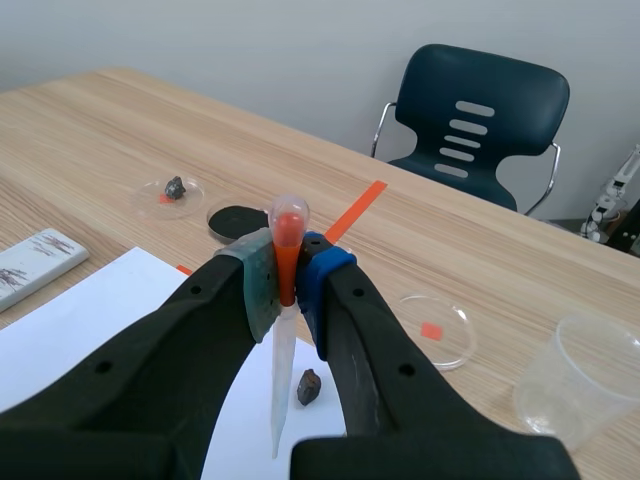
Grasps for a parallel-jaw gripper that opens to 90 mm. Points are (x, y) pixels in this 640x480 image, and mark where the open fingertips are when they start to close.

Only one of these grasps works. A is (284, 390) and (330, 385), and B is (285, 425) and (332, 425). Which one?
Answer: A

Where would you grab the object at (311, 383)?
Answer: [[285, 389], [330, 390]]

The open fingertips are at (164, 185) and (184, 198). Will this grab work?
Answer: Yes

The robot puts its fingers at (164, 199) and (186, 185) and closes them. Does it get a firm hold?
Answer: Yes

